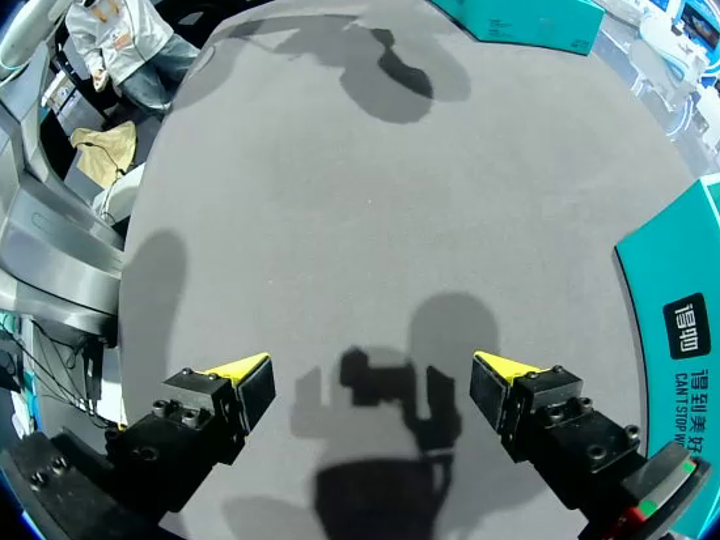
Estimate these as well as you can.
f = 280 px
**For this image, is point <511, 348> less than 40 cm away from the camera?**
yes

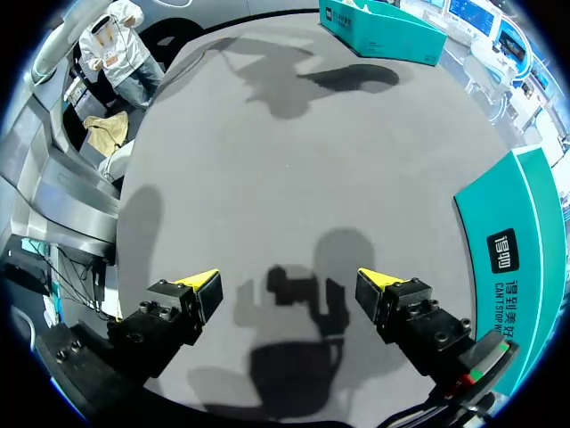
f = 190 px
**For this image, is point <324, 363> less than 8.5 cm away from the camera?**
no

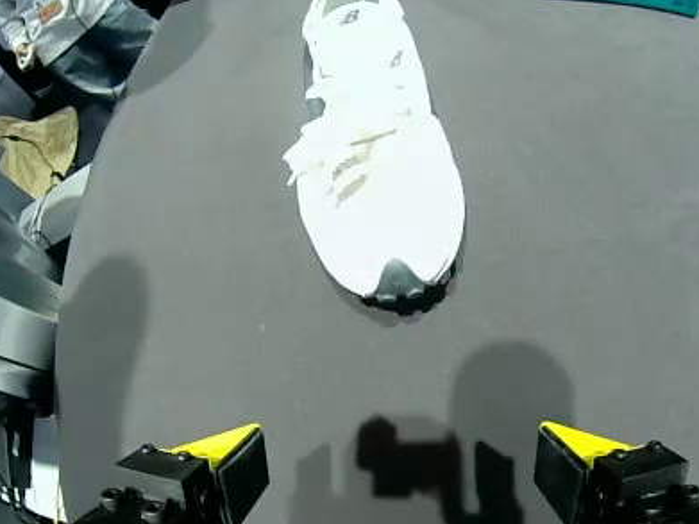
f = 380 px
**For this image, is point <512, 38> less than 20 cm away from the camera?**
no

